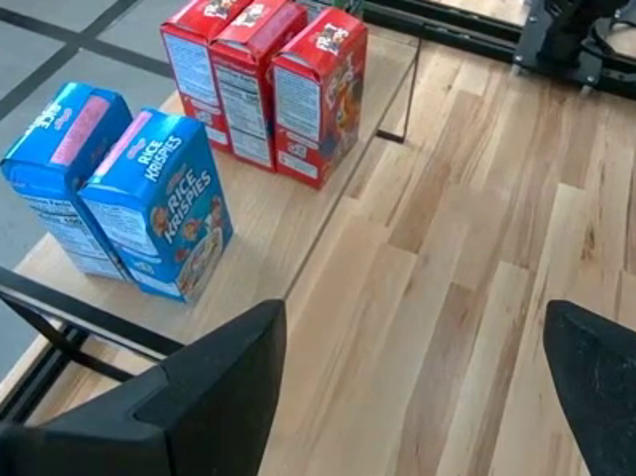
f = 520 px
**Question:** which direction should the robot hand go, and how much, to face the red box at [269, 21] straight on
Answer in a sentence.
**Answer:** Aiming the tool tip at the red box at [269, 21] without moving forward requires 87 mm left and 73 mm up.

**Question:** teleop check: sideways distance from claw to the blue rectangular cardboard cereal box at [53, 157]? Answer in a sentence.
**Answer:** Measured sideways from the fingers, the position of the blue rectangular cardboard cereal box at [53, 157] is 193 mm left.

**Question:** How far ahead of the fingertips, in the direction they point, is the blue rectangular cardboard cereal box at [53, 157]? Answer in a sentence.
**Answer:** Along where the gripper points, the separation between its tips and the blue rectangular cardboard cereal box at [53, 157] is 192 mm.

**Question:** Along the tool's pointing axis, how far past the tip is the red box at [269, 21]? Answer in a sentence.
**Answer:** The axial distance from the jaws to the red box at [269, 21] is 306 mm.

